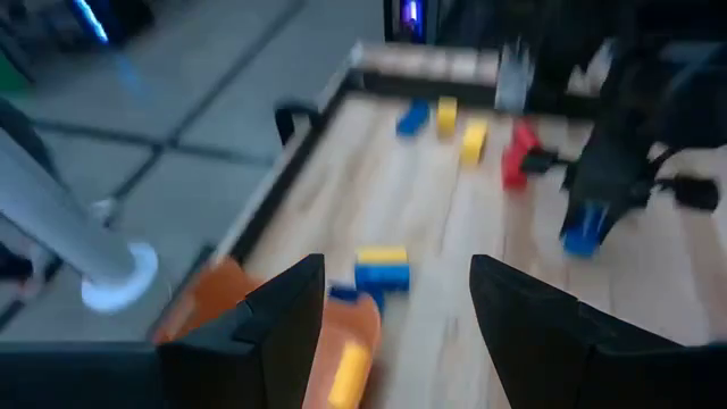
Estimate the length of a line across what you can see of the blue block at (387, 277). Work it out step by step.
Physical span ~ 6.4 cm
Opposite edges: (354, 277), (409, 277)
Span in pixels = 409 - 354 = 55 px
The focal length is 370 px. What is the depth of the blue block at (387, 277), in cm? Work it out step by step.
Depth = focal length * physical span / span in pixels = 370 * 6.4 / 55 = 43.1 cm
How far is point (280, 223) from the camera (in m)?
0.532
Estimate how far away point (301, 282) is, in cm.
8.3
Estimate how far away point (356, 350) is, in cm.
37.5
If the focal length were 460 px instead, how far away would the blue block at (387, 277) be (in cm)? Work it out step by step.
Depth = focal length * physical span / span in pixels = 460 * 6.4 / 55 = 53.5 cm
